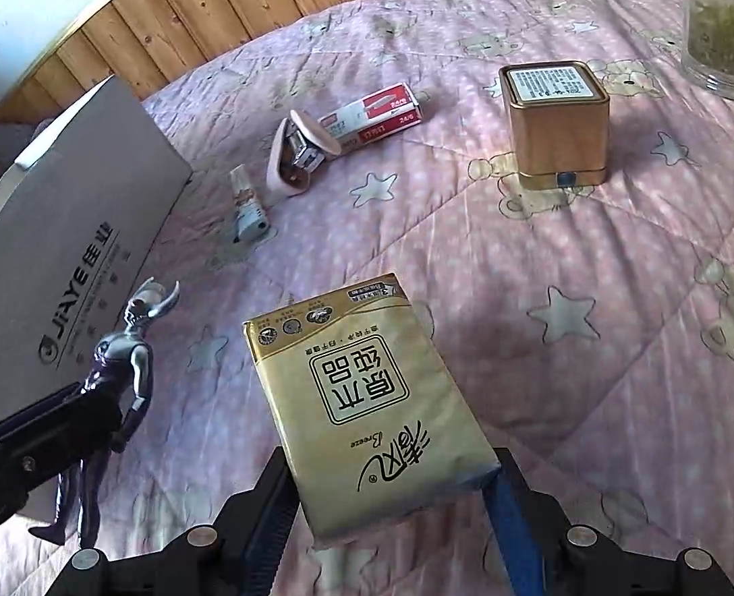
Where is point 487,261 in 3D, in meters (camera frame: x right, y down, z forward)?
(0.053, -0.017, 0.177)

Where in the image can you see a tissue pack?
(372, 404)

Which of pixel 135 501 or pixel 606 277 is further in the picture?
pixel 135 501

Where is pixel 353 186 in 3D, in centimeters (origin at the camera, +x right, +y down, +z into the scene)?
(-0.8, -6.6, 23.8)

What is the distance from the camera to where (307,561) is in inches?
5.19

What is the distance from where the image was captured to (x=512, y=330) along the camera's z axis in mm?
156

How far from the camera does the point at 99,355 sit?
12.4cm

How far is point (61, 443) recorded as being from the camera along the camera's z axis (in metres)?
0.10

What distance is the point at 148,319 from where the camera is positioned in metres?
0.14

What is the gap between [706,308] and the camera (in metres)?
0.13

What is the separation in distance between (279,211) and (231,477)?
0.517ft

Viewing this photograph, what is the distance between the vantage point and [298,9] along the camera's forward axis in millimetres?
503

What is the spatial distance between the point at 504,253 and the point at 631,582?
14.5cm

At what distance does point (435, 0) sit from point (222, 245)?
400 millimetres

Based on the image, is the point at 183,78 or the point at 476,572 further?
the point at 183,78

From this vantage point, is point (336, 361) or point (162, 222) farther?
point (162, 222)

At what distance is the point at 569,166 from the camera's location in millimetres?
173

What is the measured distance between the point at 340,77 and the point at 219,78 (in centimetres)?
25.3
